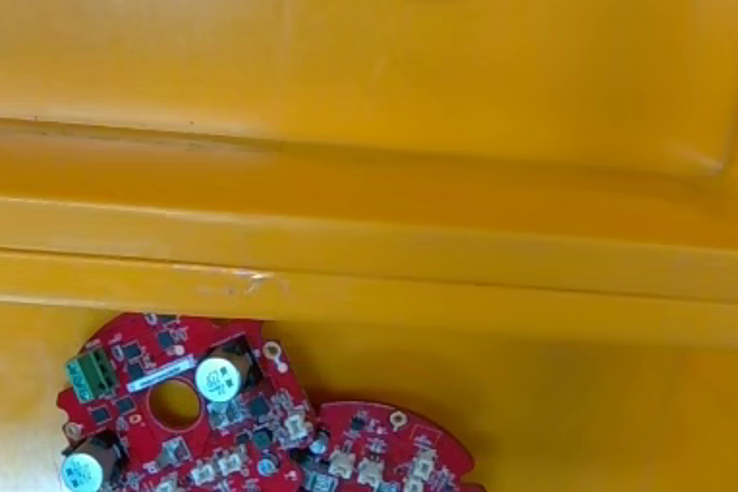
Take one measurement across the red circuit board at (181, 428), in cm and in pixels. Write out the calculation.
True size ≈ 9.1 cm
Endpoints: (66, 420), (309, 438)
Size in the image = √((309 - 66)² + (438 - 420)²) = 244 px
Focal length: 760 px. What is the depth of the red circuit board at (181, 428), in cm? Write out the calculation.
Depth = focal length × true size / size in the image = 760 × 9.1 / 244 = 28.3 cm
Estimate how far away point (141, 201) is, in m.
0.197
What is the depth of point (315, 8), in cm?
24.1
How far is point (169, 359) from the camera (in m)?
0.269
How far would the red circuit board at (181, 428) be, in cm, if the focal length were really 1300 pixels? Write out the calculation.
Depth = focal length × true size / size in the image = 1300 × 9.1 / 244 = 48.5 cm
